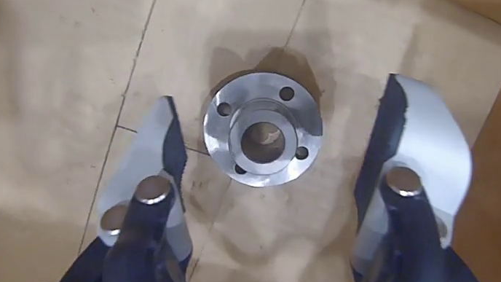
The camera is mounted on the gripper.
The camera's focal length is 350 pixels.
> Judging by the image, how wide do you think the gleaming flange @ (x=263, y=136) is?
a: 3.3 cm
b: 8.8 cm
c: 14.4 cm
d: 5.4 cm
d
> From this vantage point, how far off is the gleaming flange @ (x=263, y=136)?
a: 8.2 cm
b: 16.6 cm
b
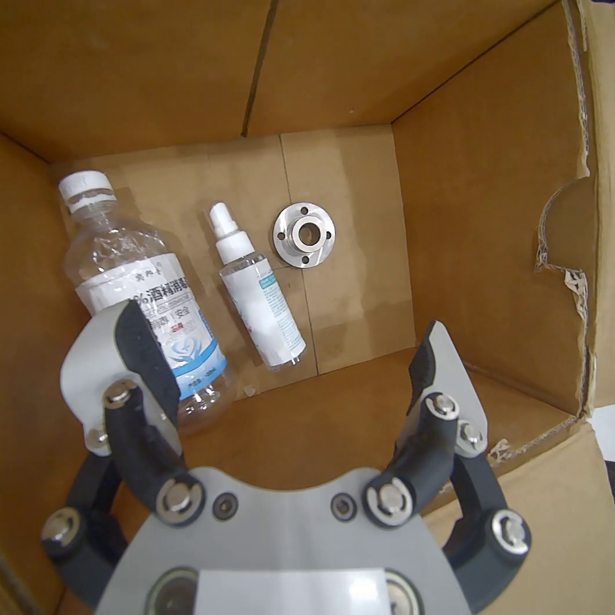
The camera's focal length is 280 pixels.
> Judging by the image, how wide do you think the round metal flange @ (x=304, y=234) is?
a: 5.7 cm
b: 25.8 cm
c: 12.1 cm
a
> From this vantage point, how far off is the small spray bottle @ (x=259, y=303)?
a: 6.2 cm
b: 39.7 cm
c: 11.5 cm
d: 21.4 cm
d
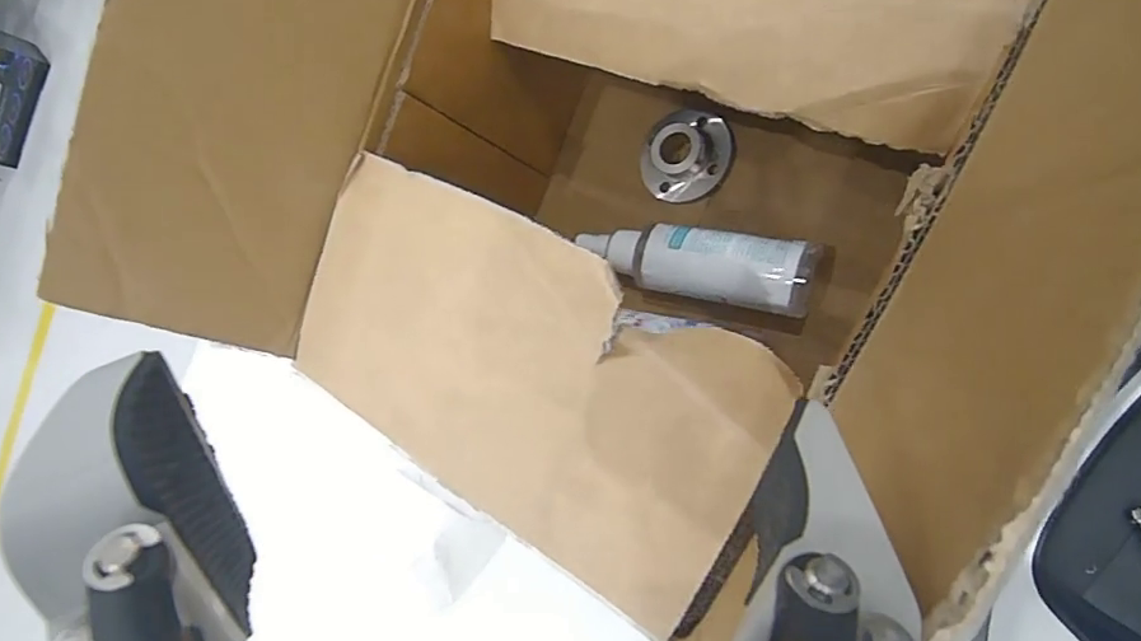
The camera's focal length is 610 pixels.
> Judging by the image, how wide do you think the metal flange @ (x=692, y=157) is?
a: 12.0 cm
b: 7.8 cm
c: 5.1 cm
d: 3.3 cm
c
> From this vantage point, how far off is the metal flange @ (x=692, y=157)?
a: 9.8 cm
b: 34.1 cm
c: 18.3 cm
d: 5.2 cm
b
